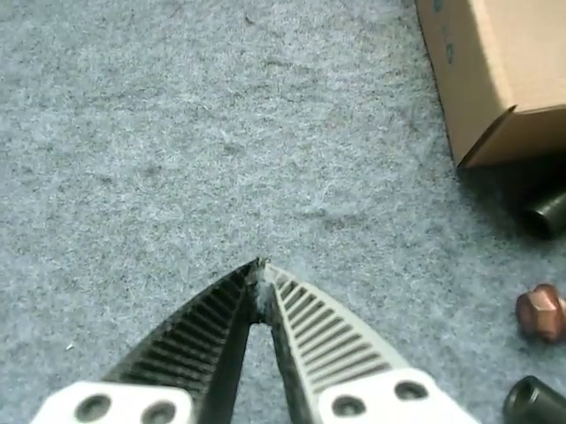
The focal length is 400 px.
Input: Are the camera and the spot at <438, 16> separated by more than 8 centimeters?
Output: Yep.
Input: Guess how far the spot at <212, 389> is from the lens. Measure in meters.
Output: 0.083
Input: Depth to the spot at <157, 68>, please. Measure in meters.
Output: 0.203
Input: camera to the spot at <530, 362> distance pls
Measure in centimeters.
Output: 14.5
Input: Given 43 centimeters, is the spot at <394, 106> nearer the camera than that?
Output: Yep.
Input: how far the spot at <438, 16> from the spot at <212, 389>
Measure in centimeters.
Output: 15.4
